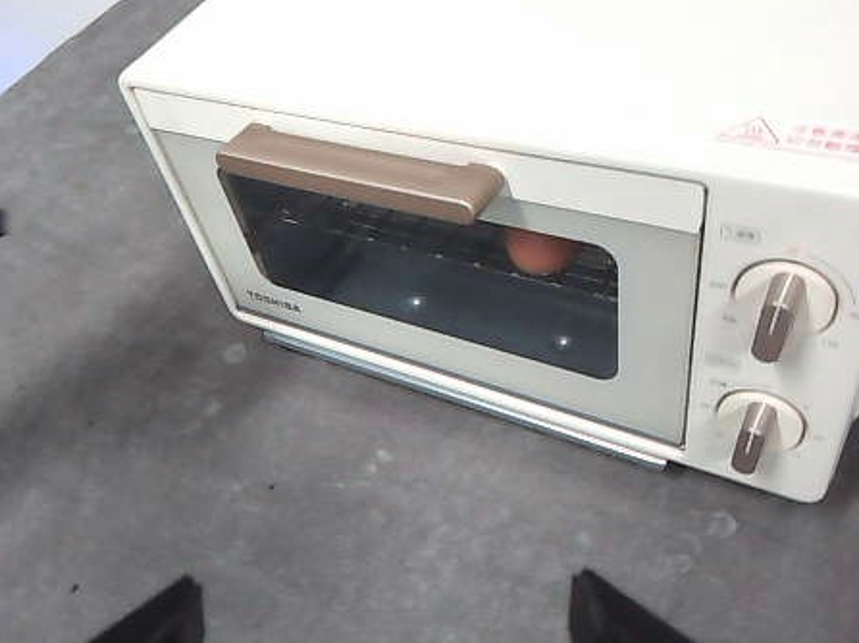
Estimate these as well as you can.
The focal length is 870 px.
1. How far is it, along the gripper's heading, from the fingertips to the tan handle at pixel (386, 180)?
26.3 centimeters along the approach axis.
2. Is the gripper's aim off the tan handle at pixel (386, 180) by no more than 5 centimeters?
yes
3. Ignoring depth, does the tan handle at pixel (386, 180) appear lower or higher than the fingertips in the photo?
The tan handle at pixel (386, 180) is higher in the photo.
